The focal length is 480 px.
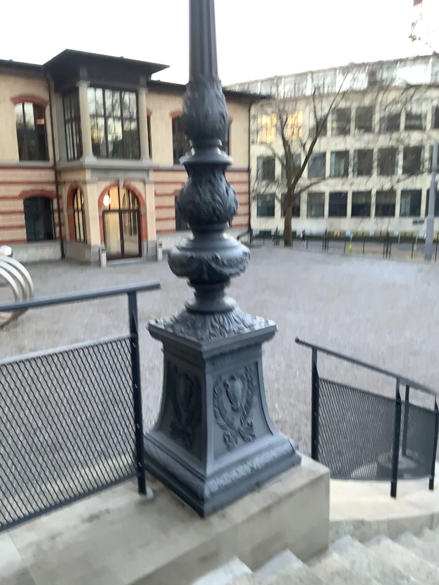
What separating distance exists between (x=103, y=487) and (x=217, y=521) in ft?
1.88

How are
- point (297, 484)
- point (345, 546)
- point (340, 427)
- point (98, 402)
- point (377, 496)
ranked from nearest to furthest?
point (98, 402), point (297, 484), point (345, 546), point (340, 427), point (377, 496)

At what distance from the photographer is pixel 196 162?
6.97ft

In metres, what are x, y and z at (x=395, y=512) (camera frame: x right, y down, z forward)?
(1.23, 1.57, 3.36)

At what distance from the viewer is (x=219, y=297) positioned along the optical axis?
2256 millimetres

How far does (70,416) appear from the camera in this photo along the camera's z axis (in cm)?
202

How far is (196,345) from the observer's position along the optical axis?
6.97ft

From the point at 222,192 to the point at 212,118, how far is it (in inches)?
12.4

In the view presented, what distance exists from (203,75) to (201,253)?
764mm

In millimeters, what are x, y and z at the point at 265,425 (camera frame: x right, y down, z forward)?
(238, 709, 2469)

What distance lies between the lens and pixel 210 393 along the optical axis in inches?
88.1

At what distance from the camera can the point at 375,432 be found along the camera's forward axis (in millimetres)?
3400

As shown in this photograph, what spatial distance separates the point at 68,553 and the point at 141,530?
0.99 feet

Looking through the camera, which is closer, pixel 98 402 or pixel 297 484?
pixel 98 402

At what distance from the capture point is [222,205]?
2133 millimetres

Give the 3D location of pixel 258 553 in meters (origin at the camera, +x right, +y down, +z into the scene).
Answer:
(0.18, 1.24, 2.24)

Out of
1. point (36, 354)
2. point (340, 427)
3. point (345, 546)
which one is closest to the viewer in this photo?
point (36, 354)

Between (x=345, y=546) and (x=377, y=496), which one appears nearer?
(x=345, y=546)

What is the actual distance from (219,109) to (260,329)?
101cm

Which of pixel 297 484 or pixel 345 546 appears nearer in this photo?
pixel 297 484

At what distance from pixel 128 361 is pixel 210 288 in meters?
0.49

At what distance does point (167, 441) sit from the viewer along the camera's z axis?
7.84 feet

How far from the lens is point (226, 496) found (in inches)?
87.6
